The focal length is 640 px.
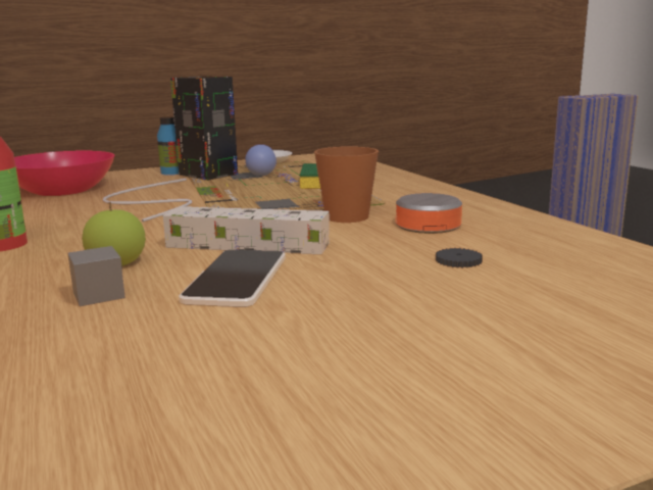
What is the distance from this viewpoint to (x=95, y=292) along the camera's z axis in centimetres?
59.6

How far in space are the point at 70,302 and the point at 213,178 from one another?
58.5cm

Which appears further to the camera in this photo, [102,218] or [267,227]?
[267,227]

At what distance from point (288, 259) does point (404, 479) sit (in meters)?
0.393

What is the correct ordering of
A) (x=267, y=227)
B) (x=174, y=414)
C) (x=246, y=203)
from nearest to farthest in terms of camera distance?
1. (x=174, y=414)
2. (x=267, y=227)
3. (x=246, y=203)

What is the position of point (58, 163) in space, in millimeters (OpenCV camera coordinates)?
(-483, -146, 1158)

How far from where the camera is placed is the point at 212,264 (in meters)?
0.676

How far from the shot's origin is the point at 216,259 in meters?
0.692

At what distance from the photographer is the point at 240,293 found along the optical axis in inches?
23.41

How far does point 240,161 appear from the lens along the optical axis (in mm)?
1353

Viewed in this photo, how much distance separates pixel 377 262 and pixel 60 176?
22.99 inches

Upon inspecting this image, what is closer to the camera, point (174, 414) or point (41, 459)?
point (41, 459)

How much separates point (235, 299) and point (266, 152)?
61.2cm

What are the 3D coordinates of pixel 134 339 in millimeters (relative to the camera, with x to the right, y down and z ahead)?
(-157, 77, 523)

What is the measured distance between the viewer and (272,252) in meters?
0.713

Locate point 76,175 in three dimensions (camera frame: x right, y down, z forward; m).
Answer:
(-0.400, -0.112, 1.025)

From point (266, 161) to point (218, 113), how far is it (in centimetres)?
11.9

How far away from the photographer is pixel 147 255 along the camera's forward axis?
738 mm

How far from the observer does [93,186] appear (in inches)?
43.06

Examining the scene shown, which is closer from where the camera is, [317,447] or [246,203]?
[317,447]

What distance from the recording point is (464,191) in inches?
40.73

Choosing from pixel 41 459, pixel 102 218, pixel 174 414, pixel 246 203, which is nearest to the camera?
pixel 41 459

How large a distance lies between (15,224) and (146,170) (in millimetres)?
513
